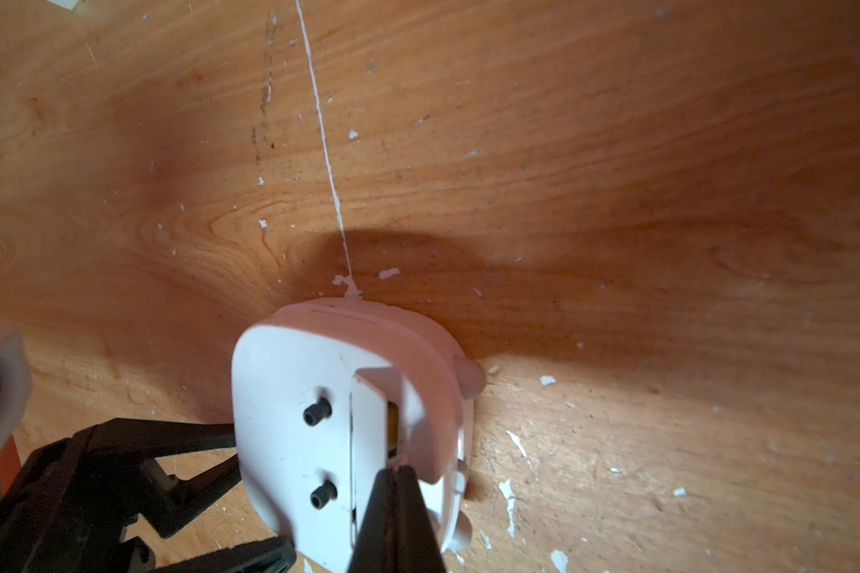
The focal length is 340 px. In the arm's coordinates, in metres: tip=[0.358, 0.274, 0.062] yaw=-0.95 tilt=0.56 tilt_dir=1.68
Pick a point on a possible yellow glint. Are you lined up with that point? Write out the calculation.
Possible yellow glint: pixel (394, 418)
Where the gripper would land: (456, 407)
Gap right in the picture ~ -0.004 m
Gap up in the picture ~ 0.017 m (as if seen from straight overhead; perspective puts the point's pixel below the landing spot)
Picture right, in the arm's axes = (cos(yaw), sin(yaw)) = (cos(-0.95), sin(-0.95)) = (0.582, -0.813)
Picture up, in the arm's axes = (-sin(yaw), cos(yaw)) = (0.813, 0.582)
Move = gap right * picture right + gap up * picture up = -0.004 * (0.582, -0.813) + 0.017 * (0.813, 0.582) = (0.011, 0.013) m
Target = tip + move = (0.358, 0.274) + (0.011, 0.013) = (0.369, 0.287) m
Length of the move = sqrt(0.011**2 + 0.013**2) = 0.017 m
Lined up (within 0.02 m)? 0.017 < 0.02, so yes
